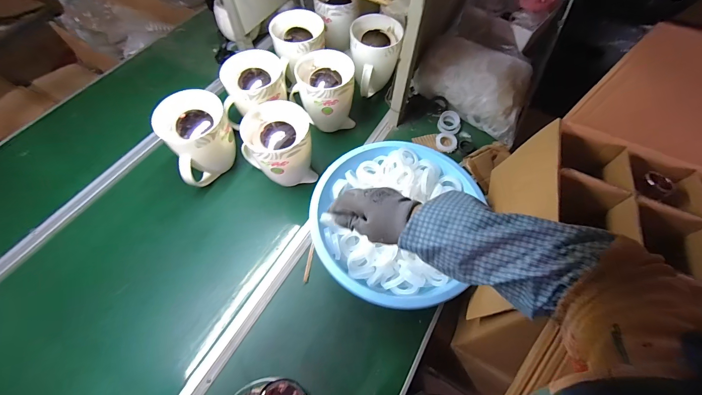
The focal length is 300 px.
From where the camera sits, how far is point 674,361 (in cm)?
20.0

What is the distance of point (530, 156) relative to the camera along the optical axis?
0.63m

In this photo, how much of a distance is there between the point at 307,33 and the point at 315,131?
0.29 metres

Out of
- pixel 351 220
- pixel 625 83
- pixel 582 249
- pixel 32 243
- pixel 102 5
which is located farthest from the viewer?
pixel 102 5

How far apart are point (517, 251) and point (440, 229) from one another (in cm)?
8.3

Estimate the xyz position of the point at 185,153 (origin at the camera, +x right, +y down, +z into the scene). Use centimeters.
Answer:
(-39.0, -10.2, 70.8)

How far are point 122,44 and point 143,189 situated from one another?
102.6 centimetres

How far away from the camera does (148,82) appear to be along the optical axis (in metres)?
1.06

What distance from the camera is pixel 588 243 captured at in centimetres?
30.2

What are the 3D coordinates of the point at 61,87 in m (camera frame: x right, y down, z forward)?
(-1.327, -0.501, 1.378)

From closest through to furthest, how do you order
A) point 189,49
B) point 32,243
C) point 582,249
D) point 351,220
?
point 582,249 < point 351,220 < point 32,243 < point 189,49

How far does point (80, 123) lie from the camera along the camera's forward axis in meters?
0.97

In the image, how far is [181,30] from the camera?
1.11 meters

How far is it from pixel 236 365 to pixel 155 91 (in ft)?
3.22

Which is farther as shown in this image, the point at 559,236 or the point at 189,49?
the point at 189,49

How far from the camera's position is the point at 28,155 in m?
0.90

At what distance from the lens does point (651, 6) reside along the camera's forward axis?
1.31m

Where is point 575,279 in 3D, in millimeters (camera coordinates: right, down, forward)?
(216, 79, 289)

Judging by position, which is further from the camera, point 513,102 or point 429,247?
point 513,102

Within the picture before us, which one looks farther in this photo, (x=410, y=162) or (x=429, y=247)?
(x=410, y=162)

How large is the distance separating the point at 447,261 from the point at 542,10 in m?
1.15

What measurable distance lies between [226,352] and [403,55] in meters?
0.77

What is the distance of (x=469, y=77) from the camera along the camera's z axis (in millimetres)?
864
